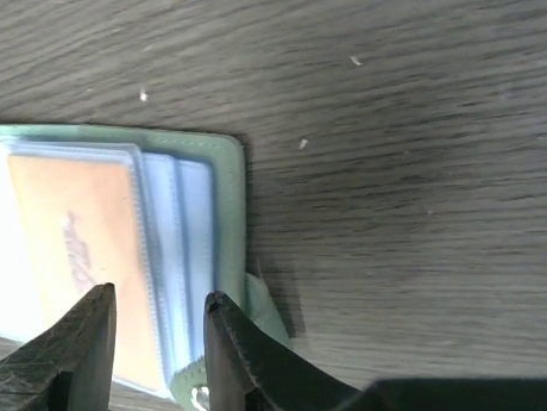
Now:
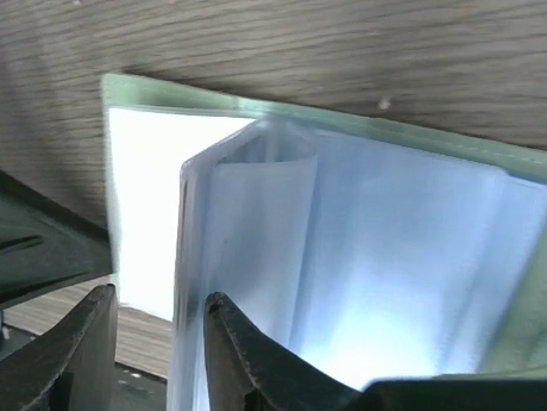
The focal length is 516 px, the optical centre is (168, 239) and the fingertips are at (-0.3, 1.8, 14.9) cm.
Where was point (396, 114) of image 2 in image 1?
[150, 106]
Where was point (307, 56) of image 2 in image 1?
[73, 61]
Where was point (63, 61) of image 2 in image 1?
out of view
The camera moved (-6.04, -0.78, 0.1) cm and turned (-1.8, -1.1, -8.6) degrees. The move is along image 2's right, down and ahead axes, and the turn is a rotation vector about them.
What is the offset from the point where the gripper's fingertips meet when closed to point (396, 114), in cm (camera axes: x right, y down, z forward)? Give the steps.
Match in image 1: (150, 106)
Lens distortion: small
With the camera's turn undone = (150, 106) rotated by (1.8, 1.1, 8.6) degrees = (181, 88)
Shift in x = 181 − 396 = -215 px
Pixels from centre = 181 − 168 = 13 px
Depth = (focal length × move right − pixels from centre × move ahead) ÷ shift = (516 × (-6.04) − 13 × 0.1) ÷ (-215) = (-3116.64 − 1.3) ÷ (-215) = -3117.94 ÷ (-215) = 14.5 cm
Right of the camera = (x − centre x) × depth ÷ focal length = (396 − 168) × 14.5 ÷ 516 = 6.4 cm
Down from the camera = (y − centre y) × depth ÷ focal length = (114 − 239) × 14.5 ÷ 516 = -3.5 cm
From the fingertips = (right, down, depth) − fingertips = (6.4, -3.5, 14.5) − (-0.3, 1.8, 14.9) = (6.7, -5.3, -0.4) cm
Would closing now pinch that exact spot? no
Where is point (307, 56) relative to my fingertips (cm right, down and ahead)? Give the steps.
Match in image 1: (73, 61)
Lens distortion: small
With the camera's turn undone = (73, 61) rotated by (1.8, 1.1, 8.6) degrees = (111, 32)
Shift in x = 111 − 307 = -196 px
Pixels from centre = 111 − 168 = -57 px
Depth = (focal length × move right − pixels from centre × move ahead) ÷ shift = (516 × (-6.04) − (-57) × 0.1) ÷ (-196) = (-3116.64 − (-5.7)) ÷ (-196) = -3110.94 ÷ (-196) = 15.9 cm
Right of the camera = (x − centre x) × depth ÷ focal length = (307 − 168) × 15.9 ÷ 516 = 4.3 cm
Down from the camera = (y − centre y) × depth ÷ focal length = (56 − 239) × 15.9 ÷ 516 = -5.6 cm
From the fingertips = (right, down, depth) − fingertips = (4.3, -5.6, 15.9) − (-0.3, 1.8, 14.9) = (4.6, -7.4, 1.0) cm
Would closing now pinch that exact spot? no
